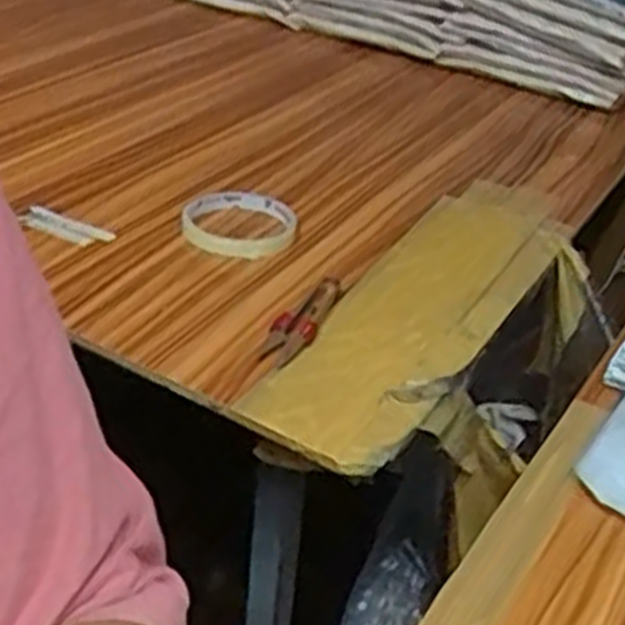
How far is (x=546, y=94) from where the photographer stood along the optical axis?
1.085m

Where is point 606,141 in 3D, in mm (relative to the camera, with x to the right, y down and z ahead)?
(311, -182, 1043)

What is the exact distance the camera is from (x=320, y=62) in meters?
1.189

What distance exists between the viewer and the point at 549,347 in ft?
2.679

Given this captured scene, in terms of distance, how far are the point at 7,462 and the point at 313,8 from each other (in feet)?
3.244

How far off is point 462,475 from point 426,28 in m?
0.670

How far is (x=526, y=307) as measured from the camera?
2.673 ft

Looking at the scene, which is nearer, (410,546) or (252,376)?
(252,376)

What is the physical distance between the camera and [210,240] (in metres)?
0.715

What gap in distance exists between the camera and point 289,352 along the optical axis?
61.6 centimetres

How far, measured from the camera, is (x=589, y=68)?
3.469ft

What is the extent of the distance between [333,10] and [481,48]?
0.188 metres

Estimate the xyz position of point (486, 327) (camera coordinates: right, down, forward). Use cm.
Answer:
(11.7, 0.9, 67.0)

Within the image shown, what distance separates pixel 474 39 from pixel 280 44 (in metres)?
0.262

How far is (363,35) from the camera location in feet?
3.785

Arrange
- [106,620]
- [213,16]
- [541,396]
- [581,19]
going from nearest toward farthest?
1. [106,620]
2. [541,396]
3. [581,19]
4. [213,16]

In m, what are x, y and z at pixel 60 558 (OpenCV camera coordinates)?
(-0.076, 0.075, 0.295)

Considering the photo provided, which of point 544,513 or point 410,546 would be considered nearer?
point 544,513

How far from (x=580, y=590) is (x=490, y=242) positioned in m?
0.345

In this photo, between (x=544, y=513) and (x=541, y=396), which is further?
(x=541, y=396)

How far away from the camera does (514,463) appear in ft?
2.033

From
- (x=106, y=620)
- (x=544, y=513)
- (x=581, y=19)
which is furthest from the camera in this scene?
(x=581, y=19)

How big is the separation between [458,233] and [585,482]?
0.941 feet
